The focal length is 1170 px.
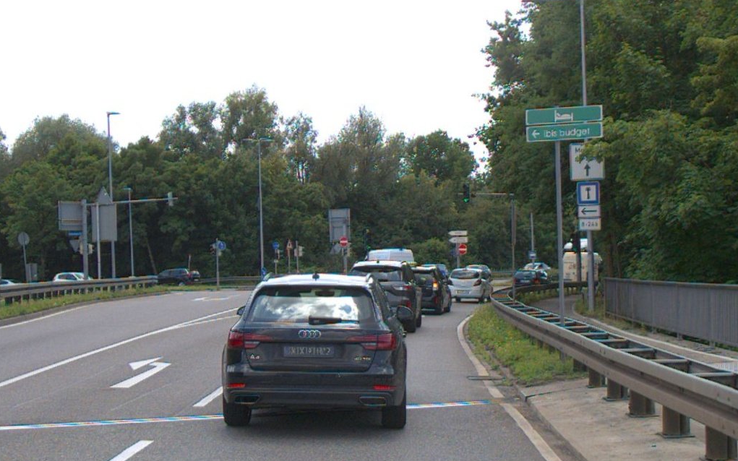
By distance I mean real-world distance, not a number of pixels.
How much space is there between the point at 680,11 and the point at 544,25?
12.4m

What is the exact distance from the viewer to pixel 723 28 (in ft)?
97.2

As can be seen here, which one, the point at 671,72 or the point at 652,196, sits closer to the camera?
the point at 652,196

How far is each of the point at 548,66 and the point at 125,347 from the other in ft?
64.7

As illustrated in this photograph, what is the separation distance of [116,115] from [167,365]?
3998 centimetres

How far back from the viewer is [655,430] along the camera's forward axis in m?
10.2

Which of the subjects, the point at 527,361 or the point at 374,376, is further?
the point at 527,361

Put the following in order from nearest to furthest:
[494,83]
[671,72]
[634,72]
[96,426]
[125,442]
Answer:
[125,442] < [96,426] < [634,72] < [671,72] < [494,83]

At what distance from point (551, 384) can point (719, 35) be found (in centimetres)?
1680

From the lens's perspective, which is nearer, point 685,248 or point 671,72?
point 685,248

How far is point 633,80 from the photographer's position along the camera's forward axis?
30.1m

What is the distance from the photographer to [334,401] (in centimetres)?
1018

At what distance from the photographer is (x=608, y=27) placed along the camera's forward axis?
31891 millimetres

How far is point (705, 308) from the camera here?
1952 cm

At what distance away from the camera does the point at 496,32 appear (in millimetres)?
50709

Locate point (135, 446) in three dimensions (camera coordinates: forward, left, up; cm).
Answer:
(986, 200, -176)

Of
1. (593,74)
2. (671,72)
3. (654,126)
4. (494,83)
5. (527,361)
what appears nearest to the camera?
(527,361)

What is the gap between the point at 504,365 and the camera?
17917mm

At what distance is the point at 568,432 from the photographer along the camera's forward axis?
10.7 metres

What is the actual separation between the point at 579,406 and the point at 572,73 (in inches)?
1018

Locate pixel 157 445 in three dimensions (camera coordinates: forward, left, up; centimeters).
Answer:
(991, 181, -176)

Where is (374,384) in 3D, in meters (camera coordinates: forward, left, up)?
(10.23, -0.05, -1.29)

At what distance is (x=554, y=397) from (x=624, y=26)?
2077cm
